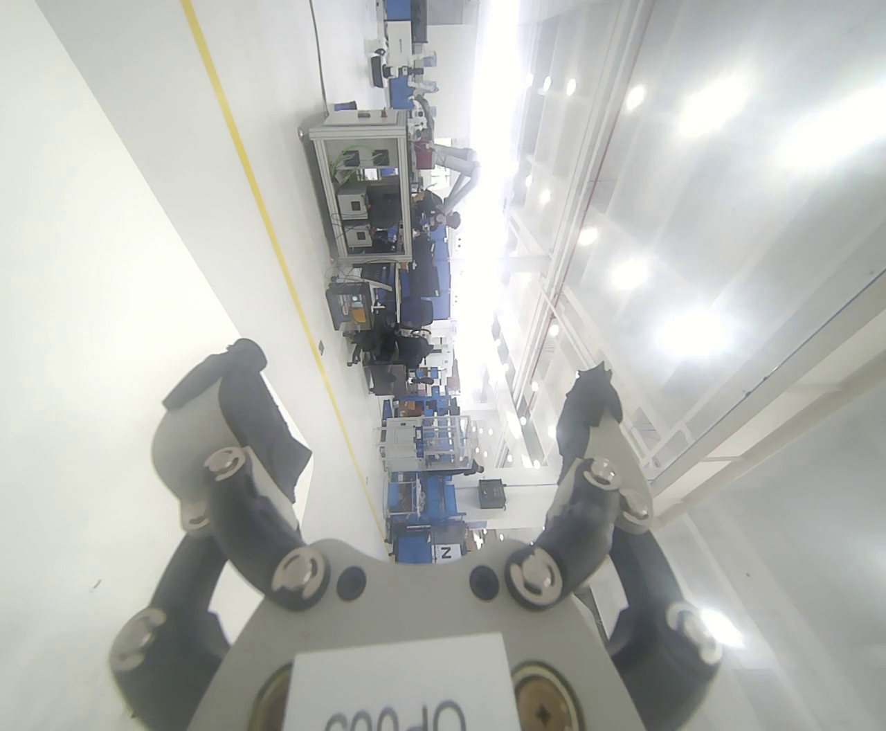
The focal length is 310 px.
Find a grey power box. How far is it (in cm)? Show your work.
Location: (351, 194)
Opposite edges: (351, 183), (352, 218)
Span in the image = √((352 - 351)² + (218 - 183)²) = 35 px
Real span ≈ 33.3 cm
Distance from the camera = focal length × real span / span in the image = 310 × 33.3 / 35 = 294.9 cm
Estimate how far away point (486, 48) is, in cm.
527.5
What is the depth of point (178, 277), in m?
0.427
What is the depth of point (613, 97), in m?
4.723
